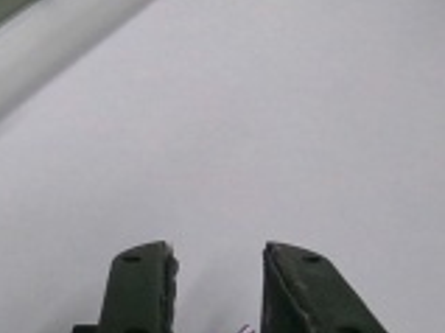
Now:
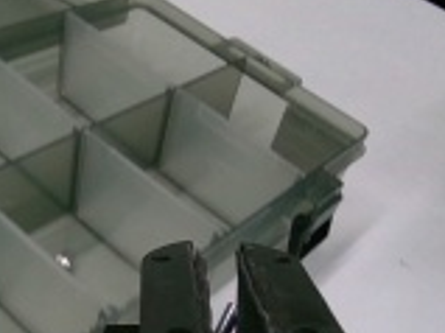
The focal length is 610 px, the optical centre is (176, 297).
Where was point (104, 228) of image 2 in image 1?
out of view
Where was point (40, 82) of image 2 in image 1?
out of view
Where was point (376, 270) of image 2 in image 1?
out of view
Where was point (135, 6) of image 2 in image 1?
out of view
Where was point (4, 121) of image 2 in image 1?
out of view
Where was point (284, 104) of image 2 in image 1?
out of view
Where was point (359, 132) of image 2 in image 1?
out of view
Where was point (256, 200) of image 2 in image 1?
out of view
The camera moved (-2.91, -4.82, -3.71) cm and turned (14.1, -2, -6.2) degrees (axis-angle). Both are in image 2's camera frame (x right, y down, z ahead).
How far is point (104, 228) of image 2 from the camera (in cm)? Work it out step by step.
In image 1: out of view, so can't triangulate
Depth by eye ≈ 22.8 cm
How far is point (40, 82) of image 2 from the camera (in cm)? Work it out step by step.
In image 1: out of view, so can't triangulate
Depth by eye ≈ 27.5 cm
